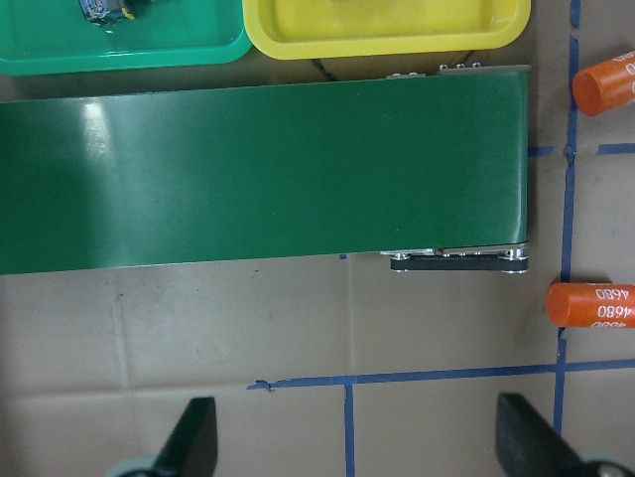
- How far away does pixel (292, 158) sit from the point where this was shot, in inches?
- I'd estimate 15.7 in.
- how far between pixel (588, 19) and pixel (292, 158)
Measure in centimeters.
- Straight line: 33.1 cm.
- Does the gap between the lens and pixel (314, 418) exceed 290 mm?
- yes
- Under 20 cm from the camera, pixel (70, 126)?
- no
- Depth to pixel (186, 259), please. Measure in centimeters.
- Close to 41.2 cm.
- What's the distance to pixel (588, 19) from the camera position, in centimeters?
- The camera is 45.3 cm from pixel (588, 19).
